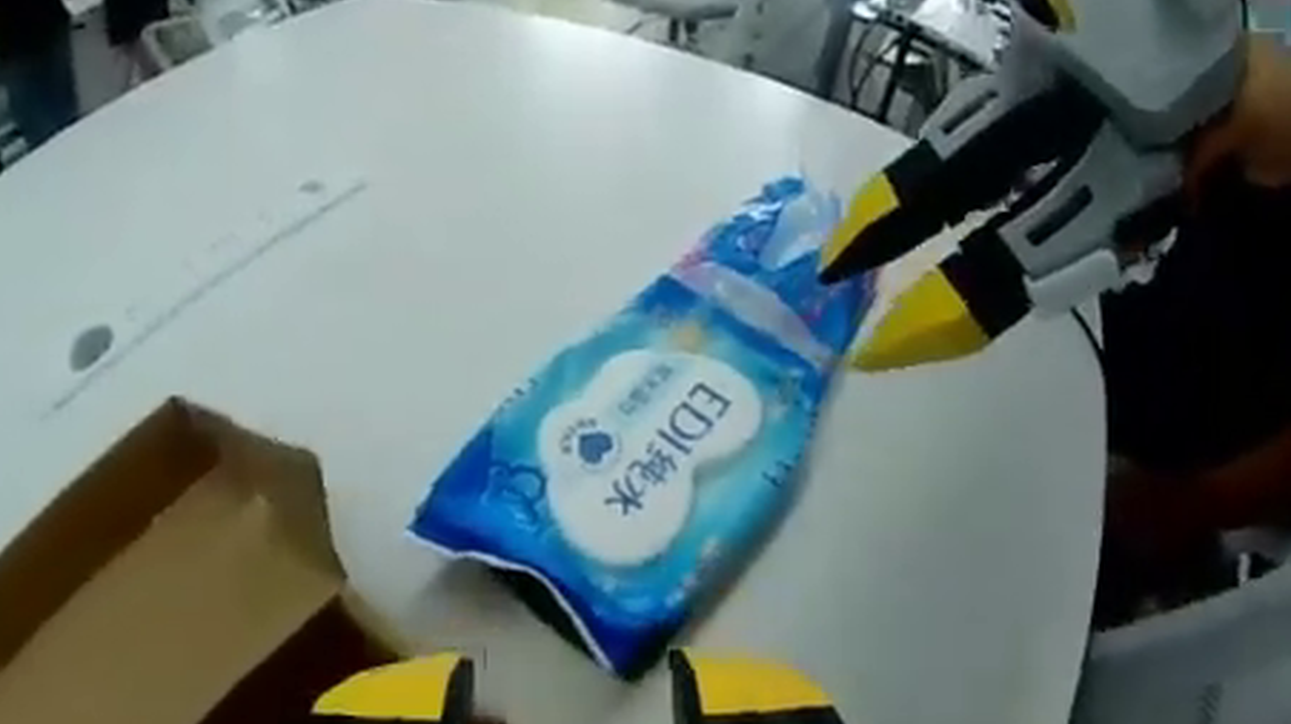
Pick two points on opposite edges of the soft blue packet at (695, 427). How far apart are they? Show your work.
Real size ≈ 11.4 cm
Endpoints: (593, 336), (782, 506)
Size in the image = √((782 - 593)² + (506 - 336)²) = 254 px
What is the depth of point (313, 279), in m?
0.36
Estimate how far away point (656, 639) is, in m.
0.23
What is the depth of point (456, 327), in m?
0.34
